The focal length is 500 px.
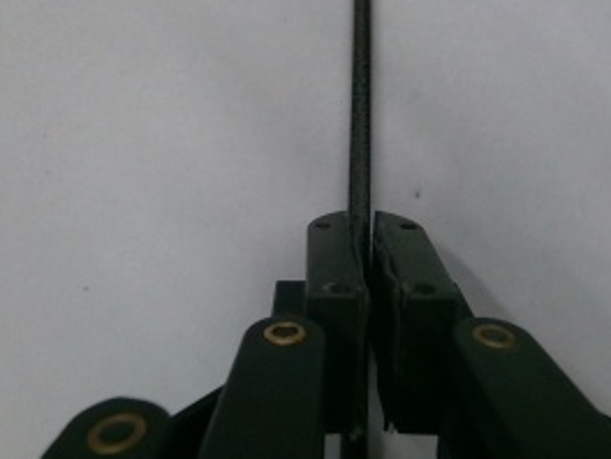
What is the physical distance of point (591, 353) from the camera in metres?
0.103

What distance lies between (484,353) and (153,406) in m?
0.042

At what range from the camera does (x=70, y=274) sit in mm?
111

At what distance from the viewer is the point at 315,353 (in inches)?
2.56

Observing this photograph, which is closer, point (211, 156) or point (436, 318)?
point (436, 318)

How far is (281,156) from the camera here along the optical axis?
116 mm

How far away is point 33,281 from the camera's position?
0.111 meters

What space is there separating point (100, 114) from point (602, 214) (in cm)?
11.8

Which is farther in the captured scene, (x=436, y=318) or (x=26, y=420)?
(x=26, y=420)

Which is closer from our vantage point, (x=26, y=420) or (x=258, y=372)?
(x=258, y=372)

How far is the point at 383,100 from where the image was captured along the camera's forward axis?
4.67 inches

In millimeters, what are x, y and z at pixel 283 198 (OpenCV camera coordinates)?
(-5, -7, 114)

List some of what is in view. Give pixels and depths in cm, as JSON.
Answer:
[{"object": "thin black stick", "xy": [357, 77], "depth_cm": 11.9}]

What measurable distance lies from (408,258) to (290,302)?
0.020 meters

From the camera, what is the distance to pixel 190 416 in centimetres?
6.3

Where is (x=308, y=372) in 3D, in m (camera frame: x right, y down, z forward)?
(0.000, 0.017, 0.062)

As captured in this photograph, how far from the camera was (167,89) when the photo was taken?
121 mm

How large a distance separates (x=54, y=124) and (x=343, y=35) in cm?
7.3
